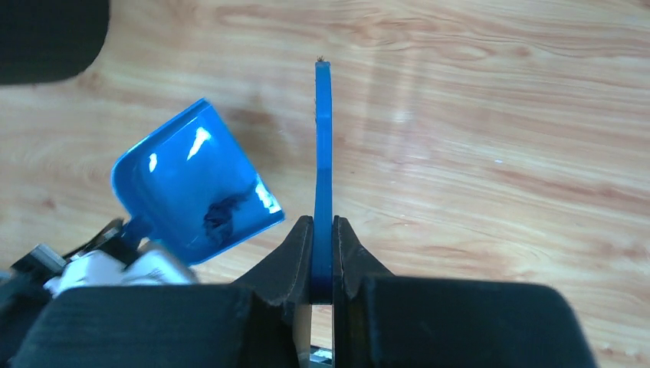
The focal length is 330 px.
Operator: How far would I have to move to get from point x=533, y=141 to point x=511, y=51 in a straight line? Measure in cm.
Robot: About 8.7 cm, straight-line.
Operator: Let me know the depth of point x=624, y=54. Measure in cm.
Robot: About 28.5 cm from the camera.
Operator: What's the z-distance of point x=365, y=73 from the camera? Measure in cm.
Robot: Depth: 31.7 cm.
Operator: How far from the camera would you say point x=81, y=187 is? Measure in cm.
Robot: Around 39.4 cm.
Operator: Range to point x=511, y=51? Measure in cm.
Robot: I'd say 29.5 cm.
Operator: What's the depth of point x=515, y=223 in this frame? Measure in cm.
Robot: It's 33.7 cm away.
